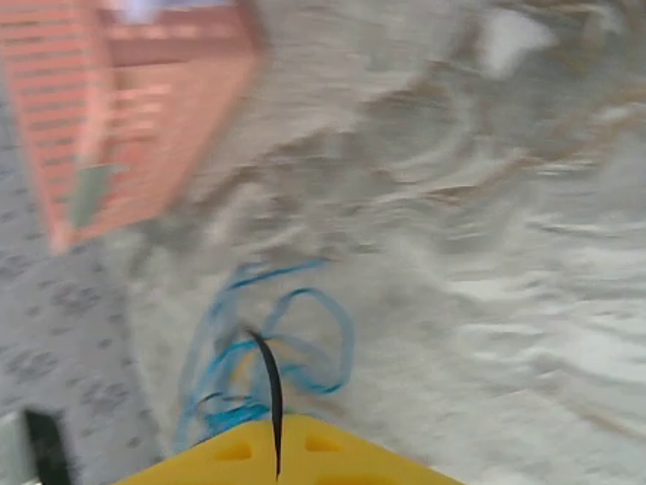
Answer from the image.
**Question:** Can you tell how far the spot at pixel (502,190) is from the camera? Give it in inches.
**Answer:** 7.1 in

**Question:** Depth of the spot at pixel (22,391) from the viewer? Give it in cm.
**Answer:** 58.2 cm

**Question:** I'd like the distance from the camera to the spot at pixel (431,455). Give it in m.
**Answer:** 0.235 m

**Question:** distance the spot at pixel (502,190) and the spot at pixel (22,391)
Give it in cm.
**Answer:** 57.8 cm

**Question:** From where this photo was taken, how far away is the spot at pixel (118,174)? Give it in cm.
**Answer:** 29.0 cm

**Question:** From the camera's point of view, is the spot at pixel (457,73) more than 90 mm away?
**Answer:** yes

